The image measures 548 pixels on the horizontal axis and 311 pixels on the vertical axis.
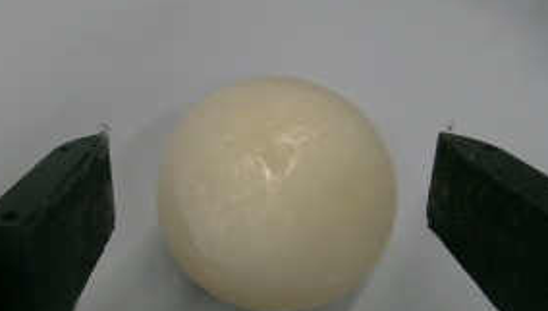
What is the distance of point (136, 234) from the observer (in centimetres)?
13.4

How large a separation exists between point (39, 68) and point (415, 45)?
15.5cm

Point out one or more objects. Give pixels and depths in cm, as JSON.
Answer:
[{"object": "cream-white ball", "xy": [278, 196], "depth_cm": 10.9}]

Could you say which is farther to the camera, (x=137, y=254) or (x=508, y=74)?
(x=508, y=74)

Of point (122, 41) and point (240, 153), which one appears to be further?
point (122, 41)

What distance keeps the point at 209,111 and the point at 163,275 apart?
5.4 cm

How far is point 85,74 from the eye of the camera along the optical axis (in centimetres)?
15.6

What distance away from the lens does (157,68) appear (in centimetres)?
16.1

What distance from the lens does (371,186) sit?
0.114 m

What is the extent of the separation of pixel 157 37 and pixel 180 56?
0.55 inches

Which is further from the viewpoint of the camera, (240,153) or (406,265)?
(406,265)

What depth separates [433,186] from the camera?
101 millimetres

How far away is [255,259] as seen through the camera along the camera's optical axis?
103 mm

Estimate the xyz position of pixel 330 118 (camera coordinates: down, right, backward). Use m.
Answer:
(-0.011, 0.016, -0.121)

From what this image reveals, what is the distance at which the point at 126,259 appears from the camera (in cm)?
13.0

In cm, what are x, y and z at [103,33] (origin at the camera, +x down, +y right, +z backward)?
(-5.0, -7.1, -16.5)

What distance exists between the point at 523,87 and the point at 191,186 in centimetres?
14.5

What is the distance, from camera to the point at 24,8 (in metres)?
0.165
